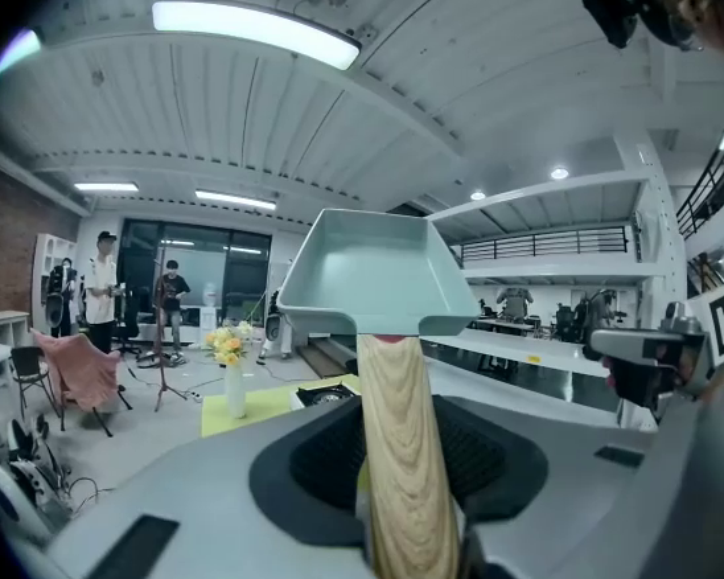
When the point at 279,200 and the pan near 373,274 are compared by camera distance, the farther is the point at 279,200.
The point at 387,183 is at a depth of 8.8 ft.
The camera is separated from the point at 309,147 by 6.7 ft.
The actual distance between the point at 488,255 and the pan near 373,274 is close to 26.6 ft.
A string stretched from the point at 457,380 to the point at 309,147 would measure 9.2 ft.
